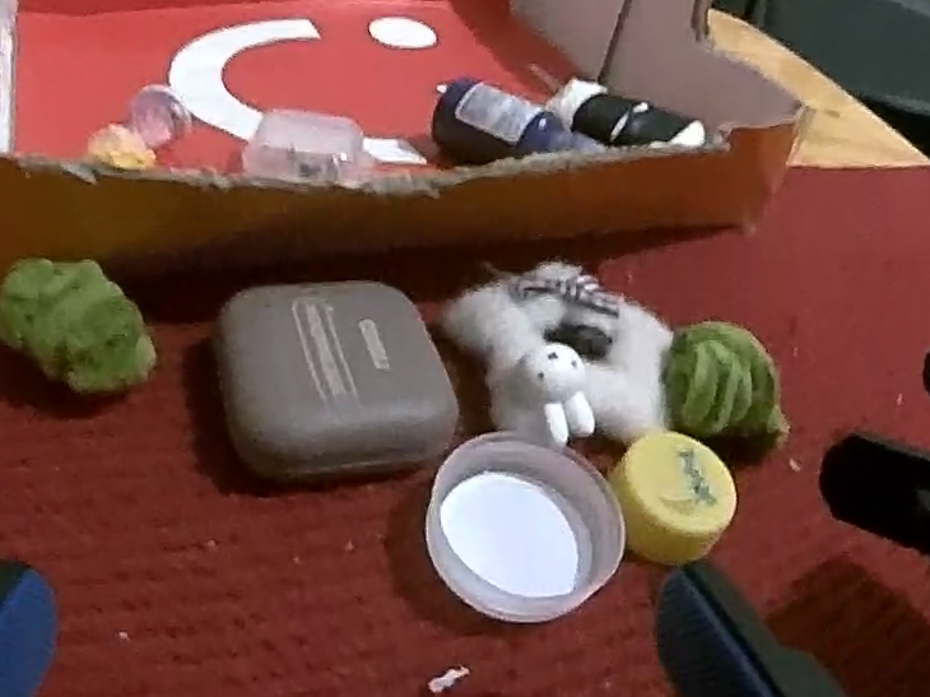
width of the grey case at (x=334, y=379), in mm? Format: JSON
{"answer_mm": 48}
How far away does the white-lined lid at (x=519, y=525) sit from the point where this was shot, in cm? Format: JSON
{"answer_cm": 15.7}
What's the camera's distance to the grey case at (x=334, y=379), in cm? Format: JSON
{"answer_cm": 16.1}
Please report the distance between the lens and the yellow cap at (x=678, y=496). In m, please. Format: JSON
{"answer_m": 0.159}
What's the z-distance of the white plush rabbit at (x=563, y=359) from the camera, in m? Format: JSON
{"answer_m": 0.171}
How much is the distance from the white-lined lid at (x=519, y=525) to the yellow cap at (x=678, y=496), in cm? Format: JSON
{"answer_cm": 3.7}
